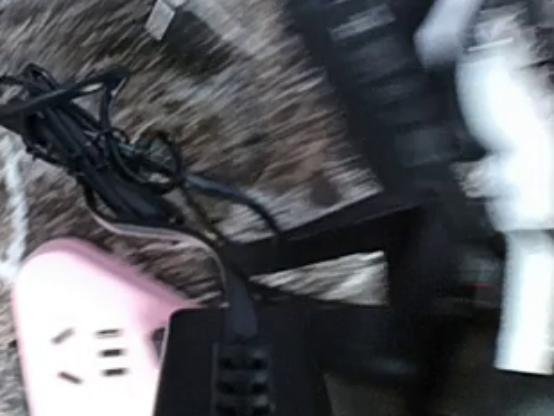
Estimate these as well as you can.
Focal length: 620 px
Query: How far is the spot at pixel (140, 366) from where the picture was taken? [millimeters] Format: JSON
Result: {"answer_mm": 183}
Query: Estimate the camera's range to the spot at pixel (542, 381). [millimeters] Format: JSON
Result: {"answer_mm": 126}
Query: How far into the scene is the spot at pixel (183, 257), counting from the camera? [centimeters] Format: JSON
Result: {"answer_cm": 22.6}
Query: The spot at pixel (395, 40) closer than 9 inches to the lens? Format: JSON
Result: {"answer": true}
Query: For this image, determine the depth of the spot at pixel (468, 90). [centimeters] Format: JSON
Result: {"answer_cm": 10.1}
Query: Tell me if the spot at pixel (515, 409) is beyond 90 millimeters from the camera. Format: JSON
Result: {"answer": true}
